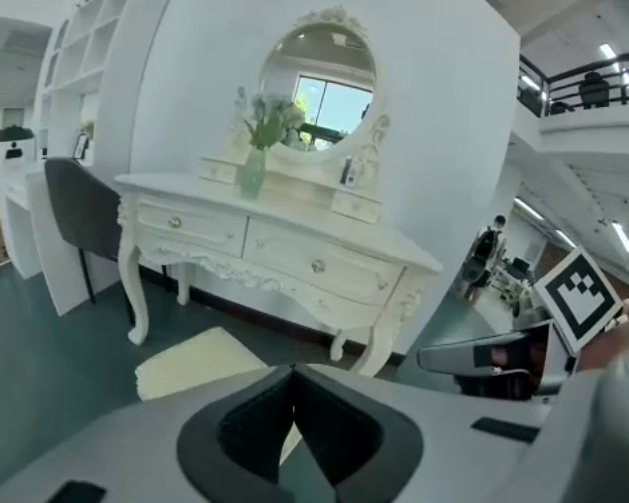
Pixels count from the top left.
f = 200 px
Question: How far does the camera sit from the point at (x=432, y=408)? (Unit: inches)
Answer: 2.1 inches

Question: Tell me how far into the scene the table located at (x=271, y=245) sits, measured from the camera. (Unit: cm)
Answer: 50.0 centimeters

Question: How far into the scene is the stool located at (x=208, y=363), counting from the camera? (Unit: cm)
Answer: 39.5 centimeters

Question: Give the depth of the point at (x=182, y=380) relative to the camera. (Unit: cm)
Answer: 33.0 centimeters

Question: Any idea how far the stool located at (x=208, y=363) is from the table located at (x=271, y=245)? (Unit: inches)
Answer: 13.1 inches

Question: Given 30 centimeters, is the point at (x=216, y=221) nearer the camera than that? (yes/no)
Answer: No

